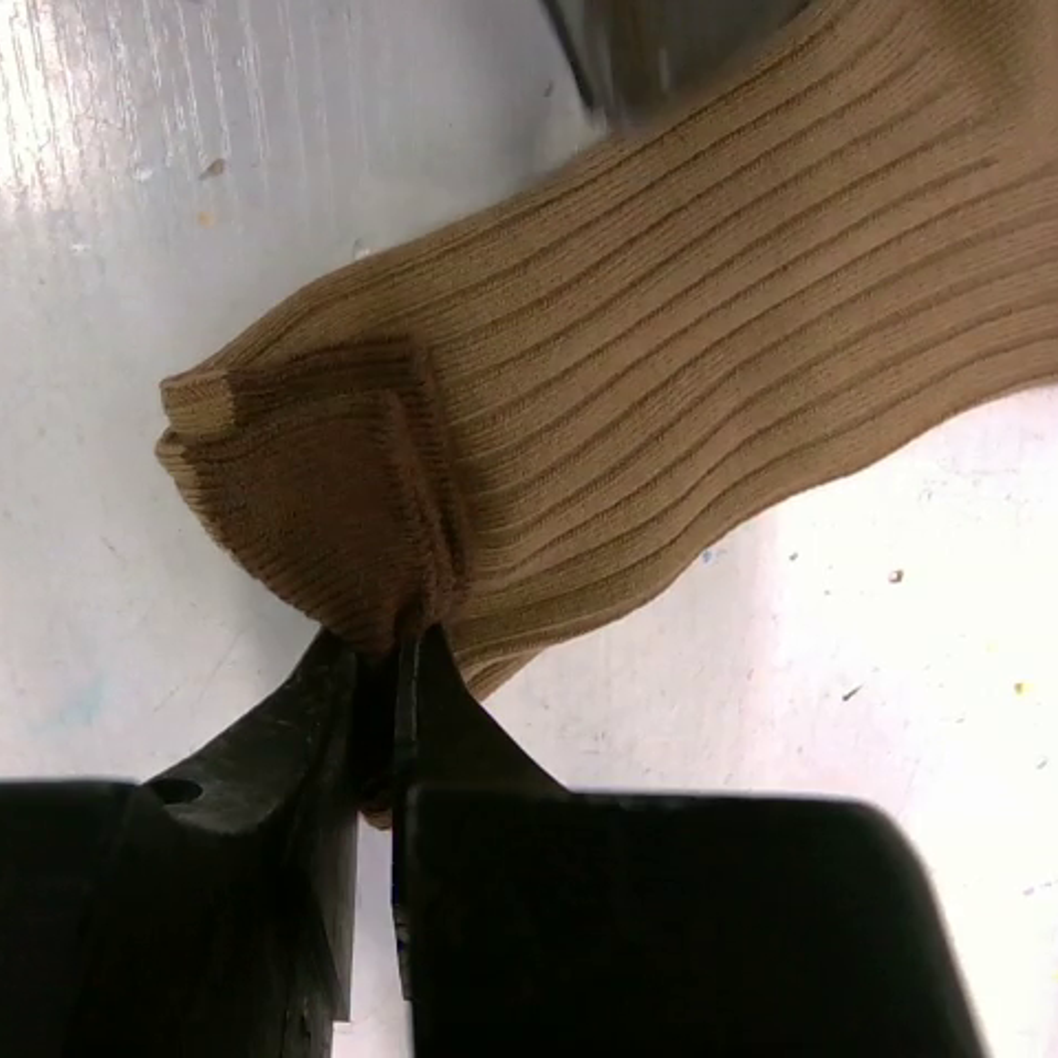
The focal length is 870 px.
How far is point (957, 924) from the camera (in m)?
0.20
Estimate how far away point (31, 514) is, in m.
0.14
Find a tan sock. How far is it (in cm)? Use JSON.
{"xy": [494, 428], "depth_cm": 13.2}
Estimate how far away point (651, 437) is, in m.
0.14
